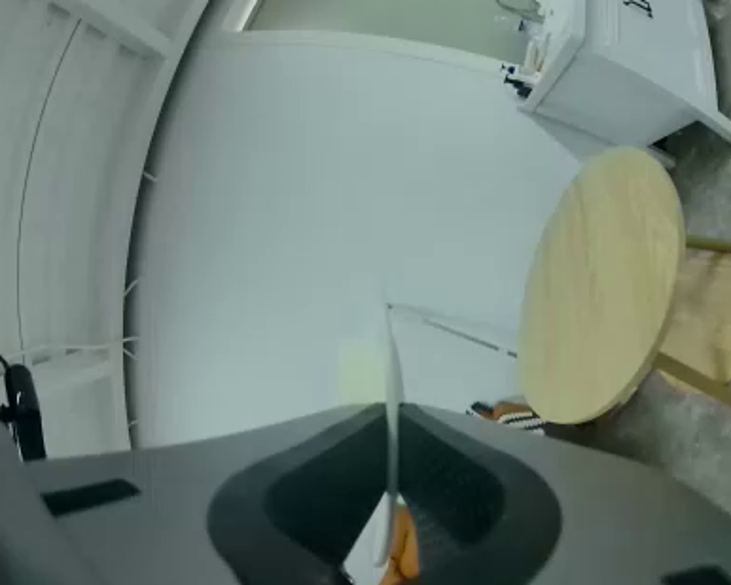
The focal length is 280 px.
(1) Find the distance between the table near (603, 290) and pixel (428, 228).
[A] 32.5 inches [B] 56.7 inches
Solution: [A] 32.5 inches
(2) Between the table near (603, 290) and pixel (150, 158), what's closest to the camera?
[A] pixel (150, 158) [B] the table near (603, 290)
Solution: [B] the table near (603, 290)
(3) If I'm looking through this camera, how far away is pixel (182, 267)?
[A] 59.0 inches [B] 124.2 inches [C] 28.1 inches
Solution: [A] 59.0 inches
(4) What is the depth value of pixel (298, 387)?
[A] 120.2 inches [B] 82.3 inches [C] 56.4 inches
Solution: [C] 56.4 inches
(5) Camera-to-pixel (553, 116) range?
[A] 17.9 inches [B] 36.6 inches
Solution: [B] 36.6 inches
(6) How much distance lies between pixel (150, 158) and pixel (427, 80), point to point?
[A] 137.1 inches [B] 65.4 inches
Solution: [B] 65.4 inches
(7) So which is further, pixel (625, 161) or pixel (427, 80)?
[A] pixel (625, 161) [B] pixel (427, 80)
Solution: [B] pixel (427, 80)
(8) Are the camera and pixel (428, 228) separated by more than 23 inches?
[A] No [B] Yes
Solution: [B] Yes
